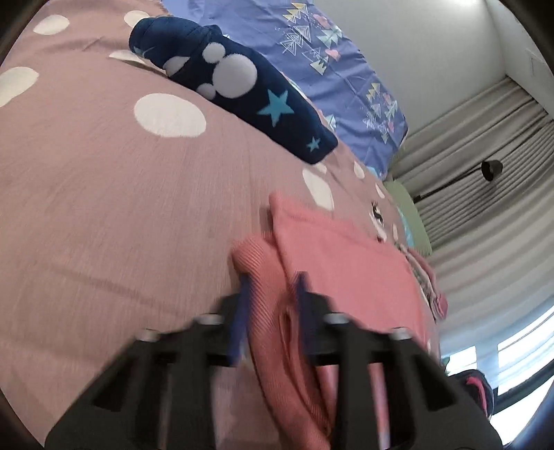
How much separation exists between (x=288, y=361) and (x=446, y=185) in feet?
5.216

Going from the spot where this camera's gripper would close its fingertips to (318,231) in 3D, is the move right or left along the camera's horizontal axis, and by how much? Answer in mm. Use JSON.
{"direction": "right", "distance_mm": 41}

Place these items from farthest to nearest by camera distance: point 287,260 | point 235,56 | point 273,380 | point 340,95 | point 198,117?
point 340,95 > point 235,56 > point 198,117 > point 287,260 > point 273,380

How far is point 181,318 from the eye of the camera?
8.8 centimetres

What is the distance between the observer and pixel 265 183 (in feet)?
0.611

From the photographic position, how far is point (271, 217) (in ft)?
0.546

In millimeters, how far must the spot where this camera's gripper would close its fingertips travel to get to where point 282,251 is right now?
21

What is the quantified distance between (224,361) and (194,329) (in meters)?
0.018

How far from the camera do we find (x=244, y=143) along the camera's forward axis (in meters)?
0.196

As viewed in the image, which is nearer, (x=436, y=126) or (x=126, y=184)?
(x=126, y=184)

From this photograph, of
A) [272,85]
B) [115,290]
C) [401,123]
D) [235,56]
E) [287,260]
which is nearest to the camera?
[115,290]

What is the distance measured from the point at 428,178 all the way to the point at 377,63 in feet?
2.863

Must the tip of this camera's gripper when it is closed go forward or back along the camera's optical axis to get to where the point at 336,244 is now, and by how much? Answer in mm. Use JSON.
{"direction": "forward", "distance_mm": 71}

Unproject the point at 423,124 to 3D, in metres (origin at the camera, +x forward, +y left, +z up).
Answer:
(1.262, -1.220, 0.814)

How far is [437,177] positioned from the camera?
1.169 metres

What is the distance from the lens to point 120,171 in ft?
0.314

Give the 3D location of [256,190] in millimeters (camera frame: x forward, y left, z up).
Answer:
(172, 14, 28)

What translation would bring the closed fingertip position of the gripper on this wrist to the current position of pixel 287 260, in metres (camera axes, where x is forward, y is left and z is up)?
(0.009, -0.009, 0.011)

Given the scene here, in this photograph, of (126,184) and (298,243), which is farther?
(298,243)

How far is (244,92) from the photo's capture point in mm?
247

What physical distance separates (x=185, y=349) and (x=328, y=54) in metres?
1.053

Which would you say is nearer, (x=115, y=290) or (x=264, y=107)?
(x=115, y=290)

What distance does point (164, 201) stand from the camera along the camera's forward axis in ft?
0.361

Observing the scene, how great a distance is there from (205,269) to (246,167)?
0.333 ft

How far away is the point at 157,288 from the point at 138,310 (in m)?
0.015

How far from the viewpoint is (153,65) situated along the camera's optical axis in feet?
0.625

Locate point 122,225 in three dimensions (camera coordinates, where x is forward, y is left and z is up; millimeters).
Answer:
(86, 76, -1)
